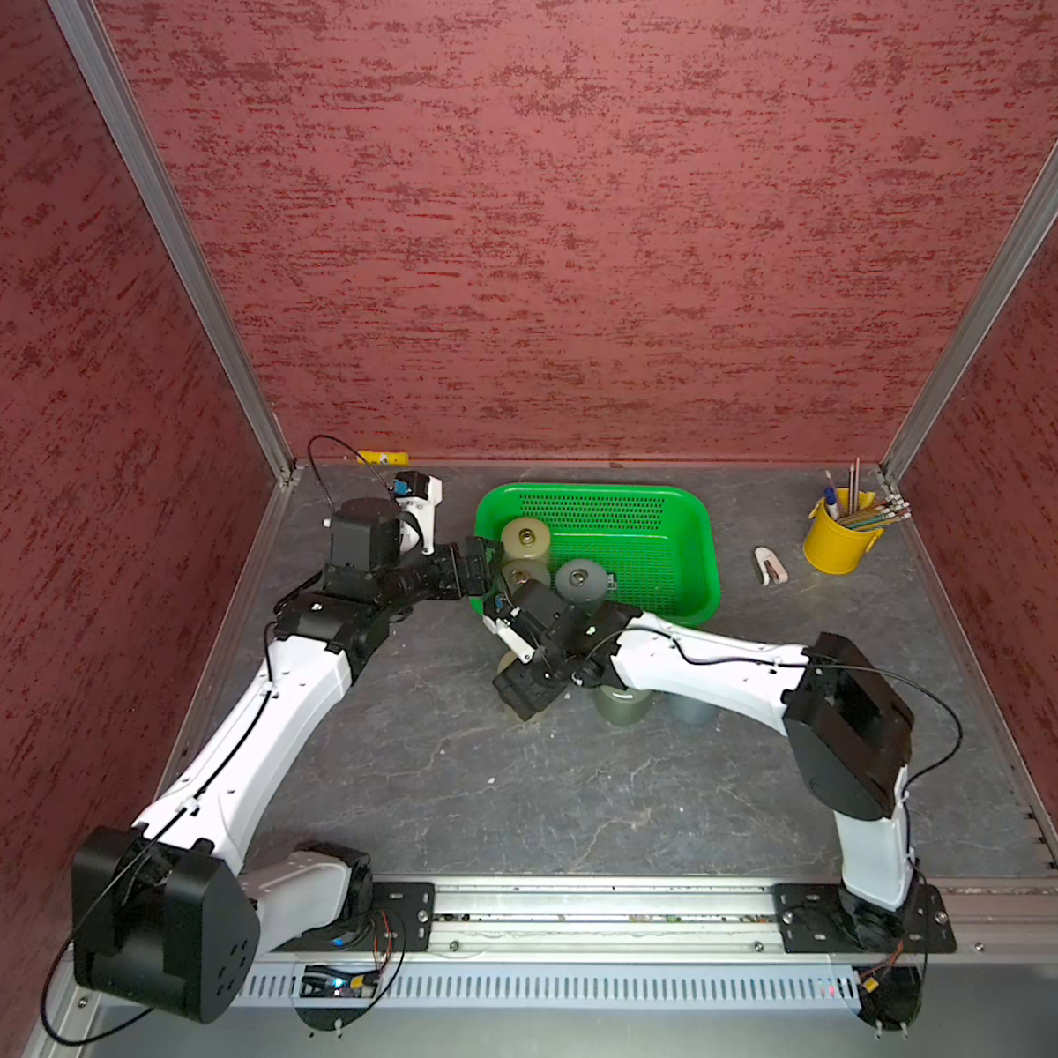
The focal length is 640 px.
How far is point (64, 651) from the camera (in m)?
0.722
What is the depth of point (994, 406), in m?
0.997
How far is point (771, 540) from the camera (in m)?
1.132
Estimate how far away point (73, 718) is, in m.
0.735
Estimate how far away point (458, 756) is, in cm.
88.2
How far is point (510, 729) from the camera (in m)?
0.905
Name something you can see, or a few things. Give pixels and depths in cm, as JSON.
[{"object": "small white stapler", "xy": [764, 557], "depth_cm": 107.2}, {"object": "blue pen in cup", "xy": [830, 497], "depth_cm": 103.2}, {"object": "yellow pen cup", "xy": [839, 544], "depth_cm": 103.1}, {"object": "aluminium front rail", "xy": [608, 923], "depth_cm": 76.8}]
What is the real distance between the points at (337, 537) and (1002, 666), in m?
0.985
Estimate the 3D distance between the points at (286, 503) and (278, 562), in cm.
14.5
